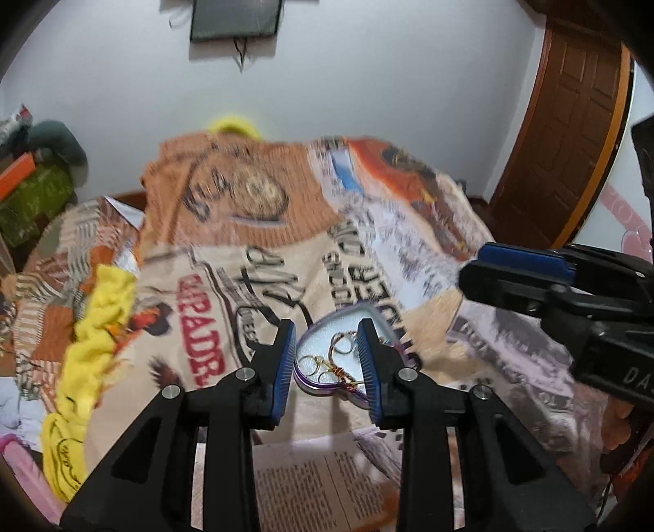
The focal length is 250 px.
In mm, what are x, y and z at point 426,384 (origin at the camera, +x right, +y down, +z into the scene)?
(32, 39, 71)

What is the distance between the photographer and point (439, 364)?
207 mm

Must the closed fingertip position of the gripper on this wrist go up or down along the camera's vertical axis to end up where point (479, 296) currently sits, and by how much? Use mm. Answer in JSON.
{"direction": "up", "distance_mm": 20}

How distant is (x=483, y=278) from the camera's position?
0.308 ft

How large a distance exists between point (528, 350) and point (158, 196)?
644 millimetres

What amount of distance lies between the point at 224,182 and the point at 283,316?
305 millimetres

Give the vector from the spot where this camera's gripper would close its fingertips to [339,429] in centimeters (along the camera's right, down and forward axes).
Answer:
(1.0, 11.1, 5.5)

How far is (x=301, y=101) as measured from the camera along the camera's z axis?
107.6cm

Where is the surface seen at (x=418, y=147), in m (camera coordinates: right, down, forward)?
(0.598, -0.760, 1.451)

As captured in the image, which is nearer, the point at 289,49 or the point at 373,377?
the point at 373,377

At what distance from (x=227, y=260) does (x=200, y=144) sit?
0.276 metres

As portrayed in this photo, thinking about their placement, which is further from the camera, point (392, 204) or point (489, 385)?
point (392, 204)

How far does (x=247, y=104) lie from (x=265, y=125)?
156 millimetres

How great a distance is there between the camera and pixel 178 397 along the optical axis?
6.1 cm

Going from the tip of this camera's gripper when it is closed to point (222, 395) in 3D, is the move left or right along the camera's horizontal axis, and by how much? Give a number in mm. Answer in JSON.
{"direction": "left", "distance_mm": 33}

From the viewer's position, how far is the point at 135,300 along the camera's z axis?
233 millimetres

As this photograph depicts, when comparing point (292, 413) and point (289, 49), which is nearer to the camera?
point (292, 413)

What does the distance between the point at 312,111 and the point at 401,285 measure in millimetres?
1176

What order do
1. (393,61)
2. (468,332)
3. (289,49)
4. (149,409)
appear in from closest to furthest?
(149,409) < (468,332) < (289,49) < (393,61)

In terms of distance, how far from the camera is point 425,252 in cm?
37.4

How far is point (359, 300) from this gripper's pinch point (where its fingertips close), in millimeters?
156

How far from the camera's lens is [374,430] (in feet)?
0.612

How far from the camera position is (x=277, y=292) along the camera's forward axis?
0.944 ft

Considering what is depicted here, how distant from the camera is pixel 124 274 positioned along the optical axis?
1.052ft

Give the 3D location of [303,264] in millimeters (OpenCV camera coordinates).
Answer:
(-34, 2, 354)

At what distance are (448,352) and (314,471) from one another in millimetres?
164

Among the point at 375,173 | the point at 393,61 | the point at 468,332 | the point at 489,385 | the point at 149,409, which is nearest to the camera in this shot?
the point at 149,409
